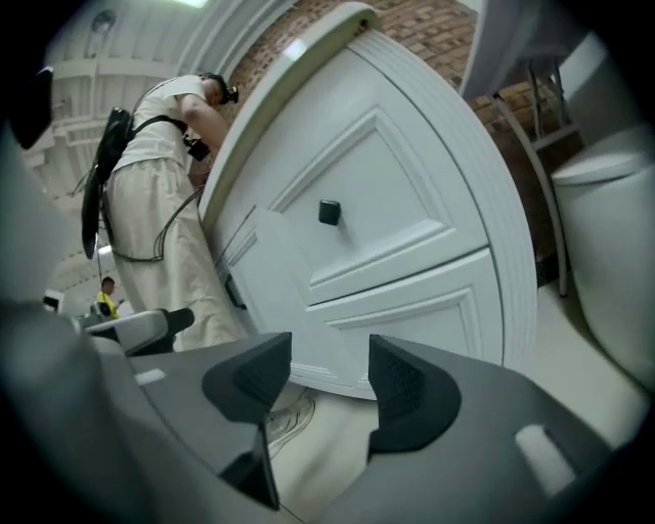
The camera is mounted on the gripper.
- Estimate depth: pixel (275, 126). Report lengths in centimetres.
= 18.7
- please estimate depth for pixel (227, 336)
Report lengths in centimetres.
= 30.9
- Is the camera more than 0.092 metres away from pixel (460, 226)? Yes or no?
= yes
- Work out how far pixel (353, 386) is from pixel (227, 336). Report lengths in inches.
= 12.1
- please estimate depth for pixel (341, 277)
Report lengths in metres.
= 0.212
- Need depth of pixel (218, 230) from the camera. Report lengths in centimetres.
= 38.0
